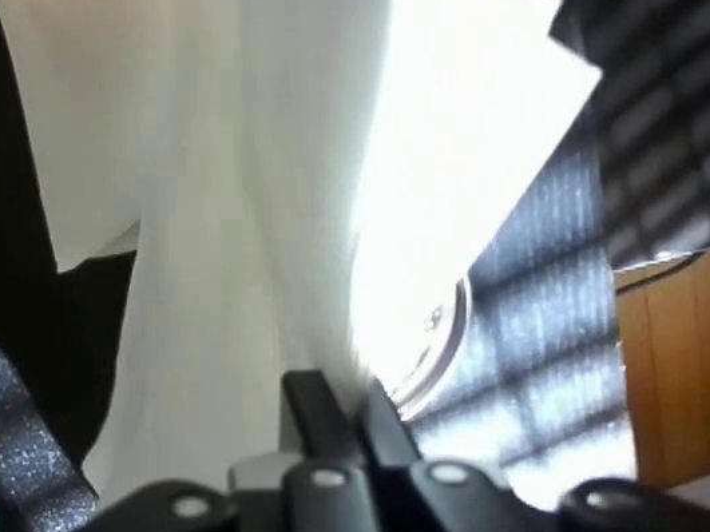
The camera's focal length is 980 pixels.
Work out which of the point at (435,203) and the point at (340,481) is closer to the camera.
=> point at (340,481)
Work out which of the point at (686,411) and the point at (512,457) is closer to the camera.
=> point at (512,457)
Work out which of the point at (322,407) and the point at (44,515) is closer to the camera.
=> point at (322,407)
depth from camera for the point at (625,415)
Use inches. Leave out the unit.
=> 18.1
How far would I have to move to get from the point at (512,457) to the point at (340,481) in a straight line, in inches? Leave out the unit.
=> 13.1
